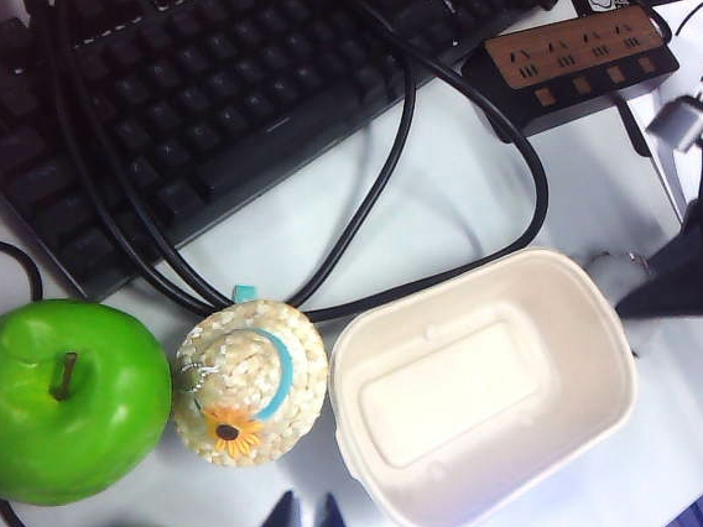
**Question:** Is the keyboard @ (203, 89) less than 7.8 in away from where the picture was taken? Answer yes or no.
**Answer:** No.

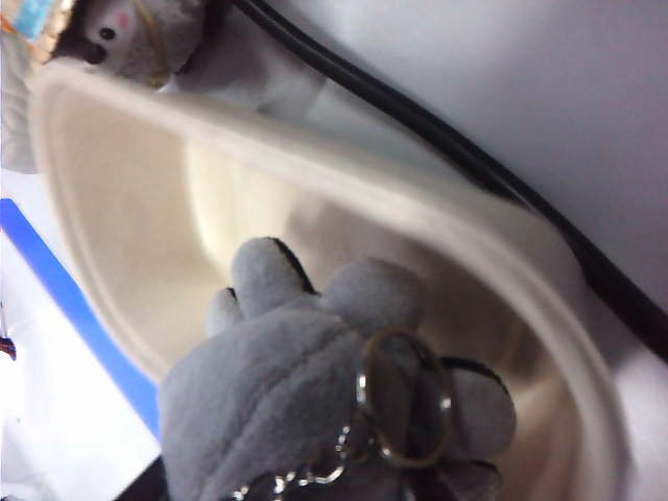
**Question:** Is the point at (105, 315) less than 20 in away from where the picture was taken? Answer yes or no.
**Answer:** Yes.

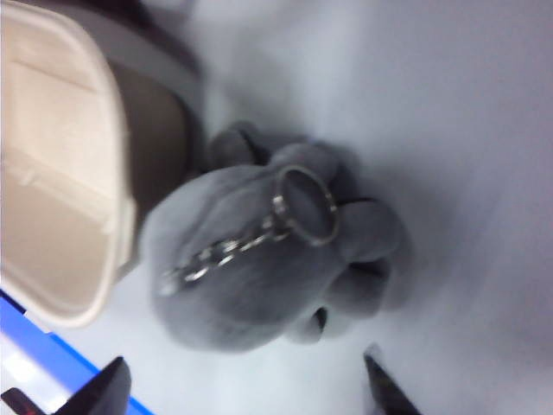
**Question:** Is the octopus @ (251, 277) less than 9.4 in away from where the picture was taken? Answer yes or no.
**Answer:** Yes.

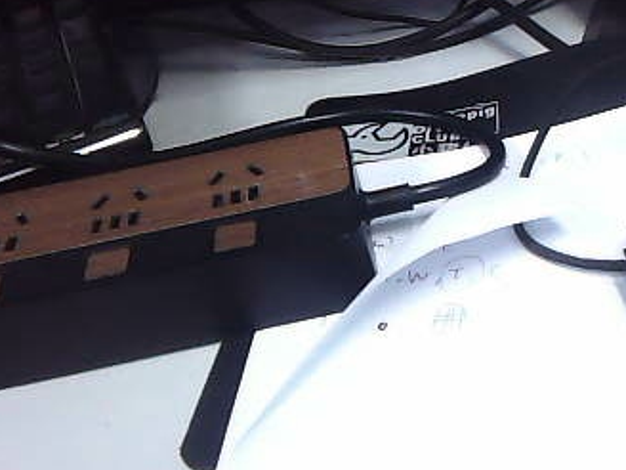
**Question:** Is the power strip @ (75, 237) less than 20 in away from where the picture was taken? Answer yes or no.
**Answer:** Yes.

